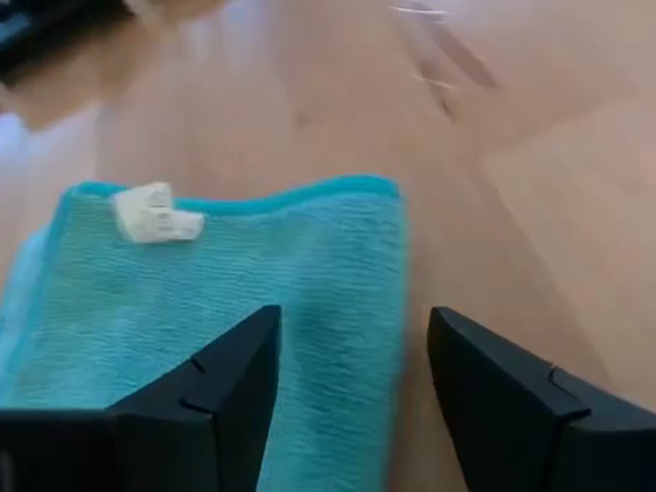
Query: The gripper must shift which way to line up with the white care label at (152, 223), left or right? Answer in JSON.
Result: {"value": "left"}
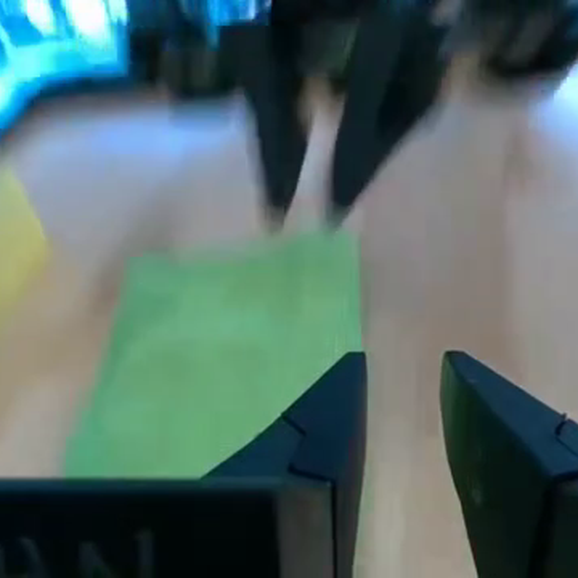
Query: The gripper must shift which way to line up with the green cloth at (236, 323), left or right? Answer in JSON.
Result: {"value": "left"}
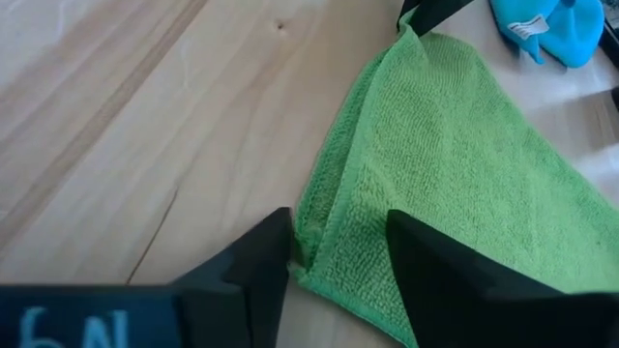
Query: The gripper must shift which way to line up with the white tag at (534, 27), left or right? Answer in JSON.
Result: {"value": "right"}
